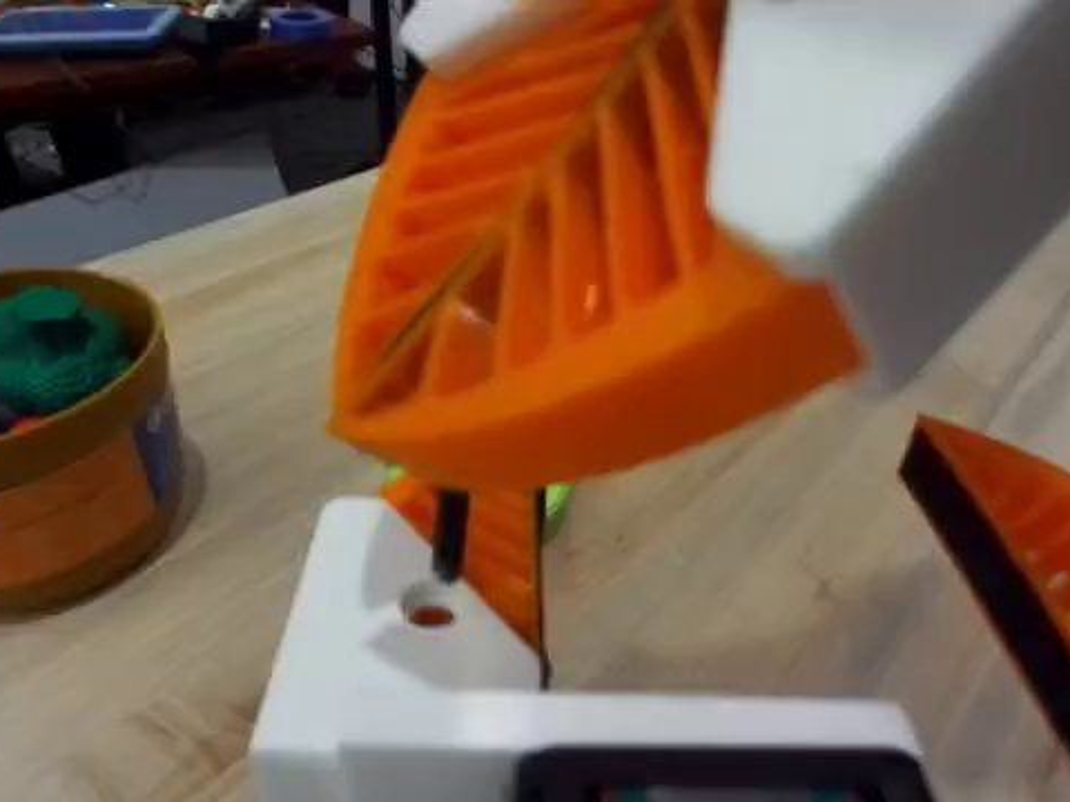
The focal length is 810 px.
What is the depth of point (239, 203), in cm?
147.0
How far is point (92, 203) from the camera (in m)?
1.43
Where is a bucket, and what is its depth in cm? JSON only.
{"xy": [12, 520], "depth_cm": 30.5}
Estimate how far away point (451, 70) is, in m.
0.14
